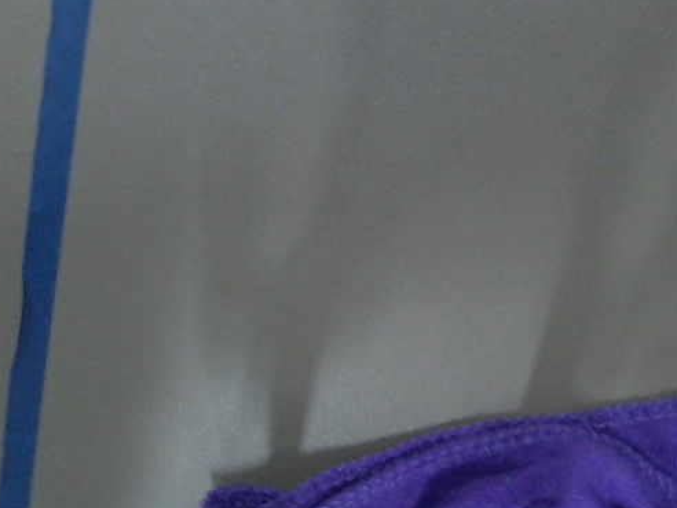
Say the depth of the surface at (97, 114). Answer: 16.9 centimeters
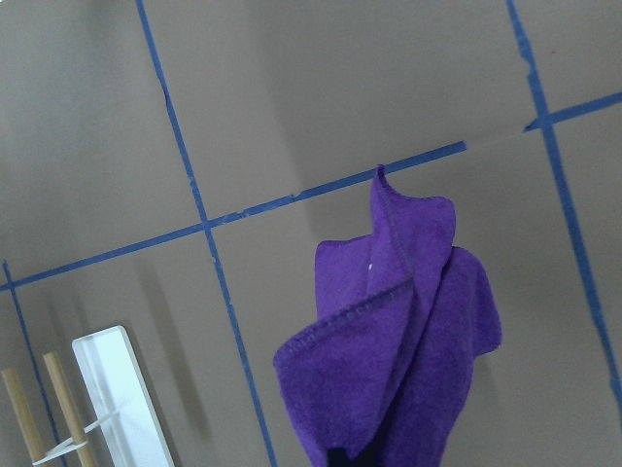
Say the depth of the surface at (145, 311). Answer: 63.0 centimeters
